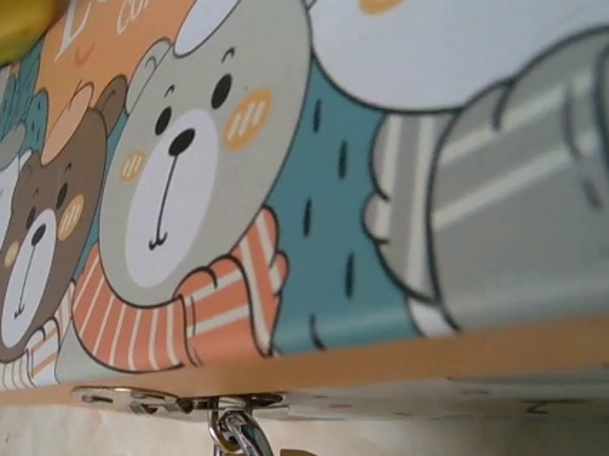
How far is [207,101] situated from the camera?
0.068m

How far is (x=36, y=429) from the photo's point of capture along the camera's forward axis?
9.93 inches

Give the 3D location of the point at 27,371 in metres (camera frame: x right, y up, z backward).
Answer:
(-0.045, -0.023, -0.085)

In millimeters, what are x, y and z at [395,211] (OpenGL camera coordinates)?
(7, 1, -42)

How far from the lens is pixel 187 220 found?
6.2 centimetres

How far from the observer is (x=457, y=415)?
0.345 feet

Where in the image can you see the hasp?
(177,401)

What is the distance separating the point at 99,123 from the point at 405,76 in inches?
2.60

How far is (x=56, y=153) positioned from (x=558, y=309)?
100mm

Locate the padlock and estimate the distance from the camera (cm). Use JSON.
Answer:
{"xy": [244, 436], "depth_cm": 8.6}

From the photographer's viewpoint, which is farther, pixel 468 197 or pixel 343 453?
pixel 343 453

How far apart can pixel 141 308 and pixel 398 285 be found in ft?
0.121

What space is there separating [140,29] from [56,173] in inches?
1.26

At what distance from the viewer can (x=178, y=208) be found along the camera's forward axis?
0.065 meters

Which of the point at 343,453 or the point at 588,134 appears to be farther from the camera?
the point at 343,453

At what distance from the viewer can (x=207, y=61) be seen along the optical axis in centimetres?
7.2

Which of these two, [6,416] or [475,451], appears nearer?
[475,451]

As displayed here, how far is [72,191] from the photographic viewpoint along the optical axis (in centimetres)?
9.6

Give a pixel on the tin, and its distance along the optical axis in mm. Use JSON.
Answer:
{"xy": [402, 140], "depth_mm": 44}

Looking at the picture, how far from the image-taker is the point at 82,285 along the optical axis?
8.1 cm
